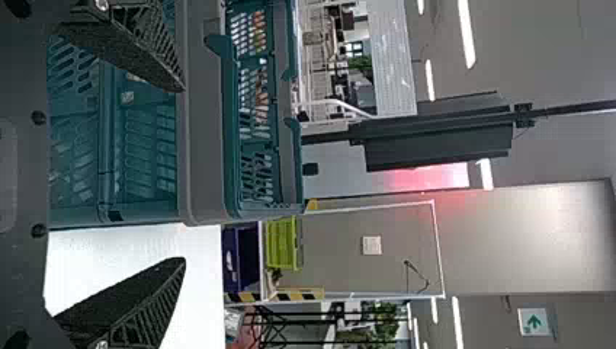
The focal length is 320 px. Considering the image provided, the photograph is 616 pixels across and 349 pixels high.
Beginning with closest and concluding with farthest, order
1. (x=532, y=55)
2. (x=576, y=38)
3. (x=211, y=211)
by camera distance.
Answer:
(x=211, y=211) < (x=576, y=38) < (x=532, y=55)

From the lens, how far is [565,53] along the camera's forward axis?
2.443 metres

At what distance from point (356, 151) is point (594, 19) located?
6.100 ft

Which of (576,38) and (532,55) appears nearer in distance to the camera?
(576,38)

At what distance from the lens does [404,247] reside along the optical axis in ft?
7.146

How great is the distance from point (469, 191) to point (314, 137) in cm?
124.3

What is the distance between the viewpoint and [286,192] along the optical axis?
57.8 centimetres

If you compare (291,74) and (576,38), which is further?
(576,38)

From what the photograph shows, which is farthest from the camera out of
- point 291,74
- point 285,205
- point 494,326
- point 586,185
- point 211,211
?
point 494,326

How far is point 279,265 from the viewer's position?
2.003 meters

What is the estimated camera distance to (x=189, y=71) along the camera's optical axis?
305mm

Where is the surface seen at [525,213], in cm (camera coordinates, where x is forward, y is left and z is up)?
(207.0, -140.6, -26.4)

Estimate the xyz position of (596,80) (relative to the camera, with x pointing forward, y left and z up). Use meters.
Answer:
(2.126, -1.926, 0.628)

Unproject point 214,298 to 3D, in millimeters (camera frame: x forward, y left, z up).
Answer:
(705, 221, -282)

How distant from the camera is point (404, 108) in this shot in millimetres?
1571

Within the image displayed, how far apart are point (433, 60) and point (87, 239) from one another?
6933 millimetres

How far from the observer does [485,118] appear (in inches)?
57.41

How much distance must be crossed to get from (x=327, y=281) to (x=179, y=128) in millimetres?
2122

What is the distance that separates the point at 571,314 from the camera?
248.0cm

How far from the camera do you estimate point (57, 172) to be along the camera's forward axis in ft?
1.051

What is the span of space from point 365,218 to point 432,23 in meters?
5.115

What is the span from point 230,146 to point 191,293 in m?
0.438

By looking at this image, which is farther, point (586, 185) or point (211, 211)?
point (586, 185)
